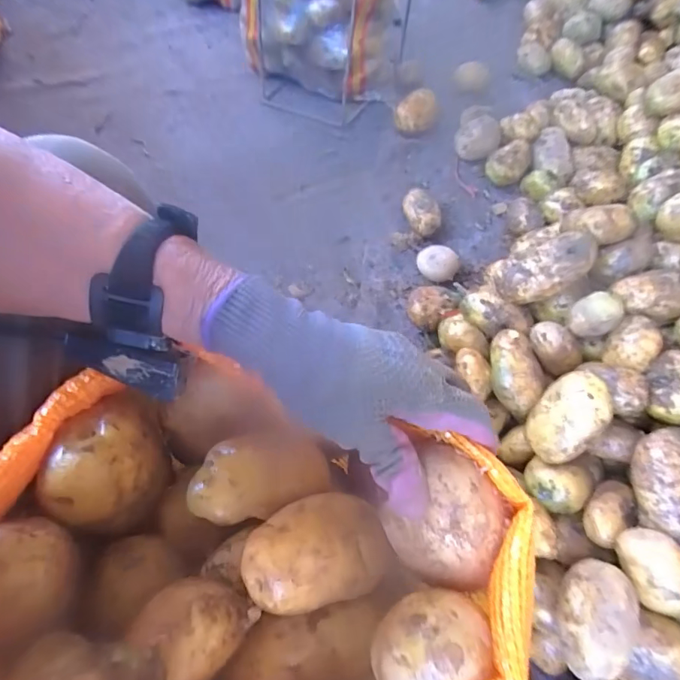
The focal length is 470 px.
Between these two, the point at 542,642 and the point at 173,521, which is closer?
the point at 173,521

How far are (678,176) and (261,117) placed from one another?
32.57 inches

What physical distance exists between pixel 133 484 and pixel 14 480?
0.064 meters

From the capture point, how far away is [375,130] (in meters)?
1.049

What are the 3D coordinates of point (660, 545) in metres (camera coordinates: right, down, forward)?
(0.306, 0.197, 0.444)

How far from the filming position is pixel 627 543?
462 mm

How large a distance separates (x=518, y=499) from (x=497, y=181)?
837 millimetres

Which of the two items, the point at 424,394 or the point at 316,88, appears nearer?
the point at 424,394

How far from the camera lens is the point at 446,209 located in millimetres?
920

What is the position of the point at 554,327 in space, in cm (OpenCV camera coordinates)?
(26.5, -1.6, 58.0)

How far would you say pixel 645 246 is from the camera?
2.012ft

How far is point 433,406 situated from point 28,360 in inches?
9.96

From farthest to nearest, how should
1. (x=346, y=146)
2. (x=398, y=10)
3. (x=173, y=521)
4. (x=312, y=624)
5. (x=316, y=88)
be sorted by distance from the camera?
1. (x=398, y=10)
2. (x=316, y=88)
3. (x=346, y=146)
4. (x=173, y=521)
5. (x=312, y=624)

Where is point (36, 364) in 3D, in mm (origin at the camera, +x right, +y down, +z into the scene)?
(-195, 16, 300)

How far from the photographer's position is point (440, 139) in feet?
3.374

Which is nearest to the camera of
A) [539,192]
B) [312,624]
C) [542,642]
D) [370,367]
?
[370,367]

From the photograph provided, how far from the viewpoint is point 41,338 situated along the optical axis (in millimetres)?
292

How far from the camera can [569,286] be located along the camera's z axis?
0.630 m

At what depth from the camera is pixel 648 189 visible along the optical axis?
2.312ft

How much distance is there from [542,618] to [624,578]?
0.294ft

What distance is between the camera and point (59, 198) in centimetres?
23.7

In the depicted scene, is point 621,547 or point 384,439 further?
point 621,547
